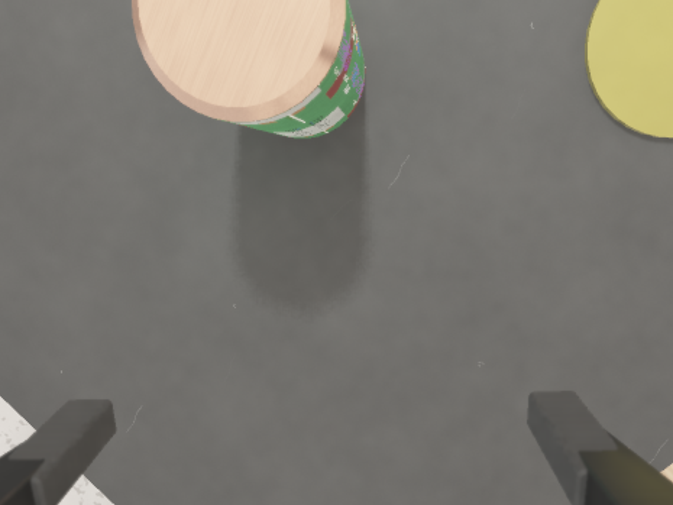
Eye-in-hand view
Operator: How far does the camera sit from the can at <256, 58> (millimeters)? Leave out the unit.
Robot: 156
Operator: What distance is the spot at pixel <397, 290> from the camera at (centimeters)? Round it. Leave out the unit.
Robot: 29
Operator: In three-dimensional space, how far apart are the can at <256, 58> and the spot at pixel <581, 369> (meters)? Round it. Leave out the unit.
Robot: 0.24
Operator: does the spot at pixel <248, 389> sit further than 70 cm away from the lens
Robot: no
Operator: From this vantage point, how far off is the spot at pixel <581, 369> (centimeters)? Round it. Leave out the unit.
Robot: 28
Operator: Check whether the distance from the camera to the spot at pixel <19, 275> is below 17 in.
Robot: yes
